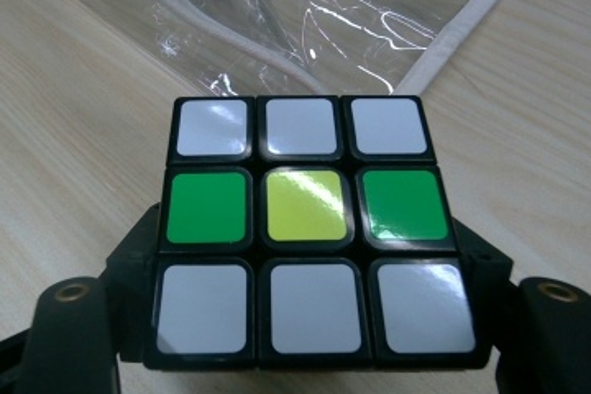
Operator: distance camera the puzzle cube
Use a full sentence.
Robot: The camera is separated from the puzzle cube by 7.2 centimetres.
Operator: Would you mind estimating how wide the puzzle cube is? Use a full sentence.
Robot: The puzzle cube is roughly 6.0 centimetres across.
